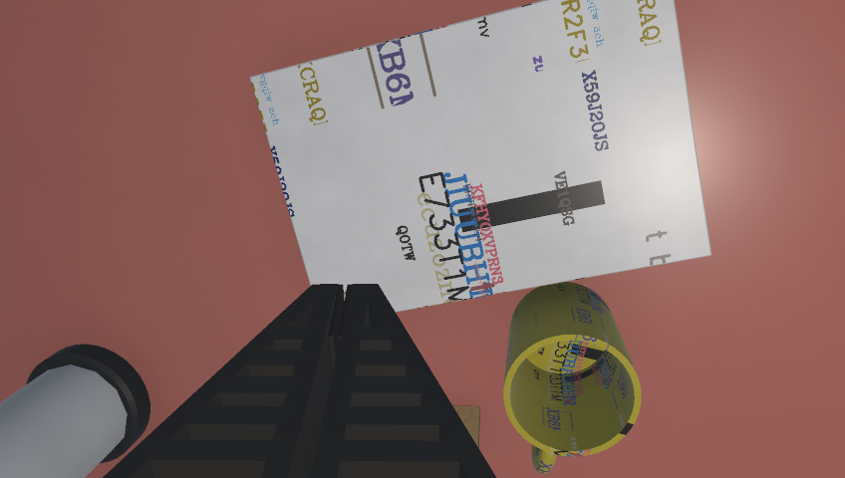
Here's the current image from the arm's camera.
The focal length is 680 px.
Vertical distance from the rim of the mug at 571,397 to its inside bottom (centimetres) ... 8.9
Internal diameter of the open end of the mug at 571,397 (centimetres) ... 6.5
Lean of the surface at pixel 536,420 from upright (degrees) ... 1
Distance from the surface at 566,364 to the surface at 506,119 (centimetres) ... 17.5
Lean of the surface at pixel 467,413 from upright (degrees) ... 38
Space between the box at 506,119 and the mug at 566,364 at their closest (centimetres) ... 1.2
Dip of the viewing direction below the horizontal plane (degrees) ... 73
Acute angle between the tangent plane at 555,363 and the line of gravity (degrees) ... 90
